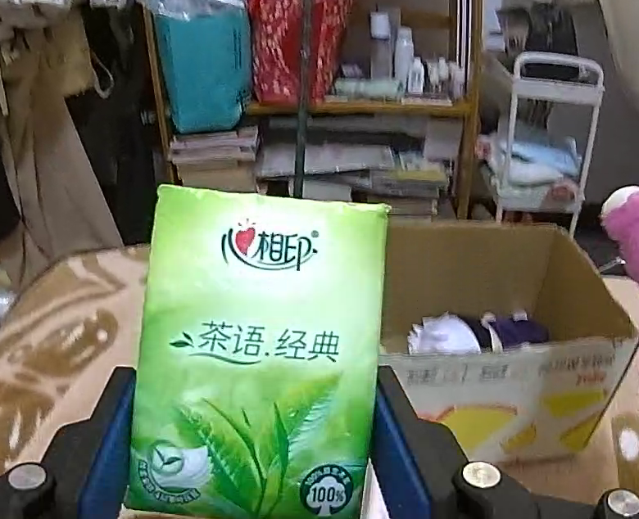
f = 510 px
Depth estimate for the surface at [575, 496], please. 29.2 centimetres
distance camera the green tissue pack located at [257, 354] 10.0 centimetres
